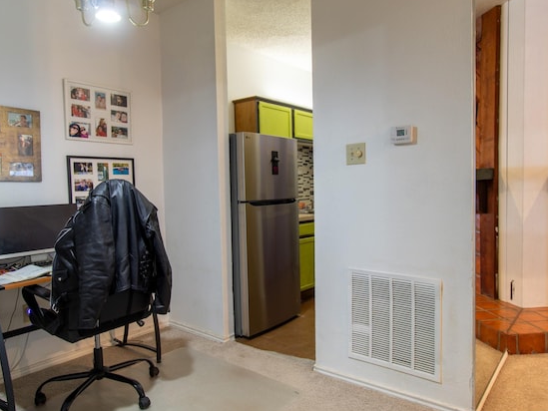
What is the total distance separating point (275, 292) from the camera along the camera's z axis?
3309 mm

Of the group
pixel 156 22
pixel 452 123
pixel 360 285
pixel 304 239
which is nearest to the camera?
pixel 452 123

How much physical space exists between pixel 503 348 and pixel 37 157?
131 inches

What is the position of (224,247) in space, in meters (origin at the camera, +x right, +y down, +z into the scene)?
(-0.39, 0.33, 3.03)

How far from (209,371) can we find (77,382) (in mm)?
825

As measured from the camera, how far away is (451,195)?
1941mm

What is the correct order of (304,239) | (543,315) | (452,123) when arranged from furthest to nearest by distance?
(304,239) → (543,315) → (452,123)

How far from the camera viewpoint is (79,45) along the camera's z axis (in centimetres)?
284

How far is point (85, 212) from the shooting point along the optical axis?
1.88 meters

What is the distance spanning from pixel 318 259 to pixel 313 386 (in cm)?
75

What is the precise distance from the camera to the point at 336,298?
7.85 ft

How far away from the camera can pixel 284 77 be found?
182 inches

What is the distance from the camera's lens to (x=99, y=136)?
297 cm

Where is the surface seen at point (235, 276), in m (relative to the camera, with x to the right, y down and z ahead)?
(-0.31, 0.57, 3.12)

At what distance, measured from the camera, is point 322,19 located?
237 cm

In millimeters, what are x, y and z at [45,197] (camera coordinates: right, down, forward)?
(-1556, -58, 2658)

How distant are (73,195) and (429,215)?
2385mm

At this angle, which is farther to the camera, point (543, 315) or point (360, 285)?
point (543, 315)

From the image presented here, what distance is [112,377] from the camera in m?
2.22

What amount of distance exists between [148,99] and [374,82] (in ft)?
6.55

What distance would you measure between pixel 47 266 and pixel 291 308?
6.56ft

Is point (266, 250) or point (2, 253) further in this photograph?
point (266, 250)

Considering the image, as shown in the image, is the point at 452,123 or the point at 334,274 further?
the point at 334,274
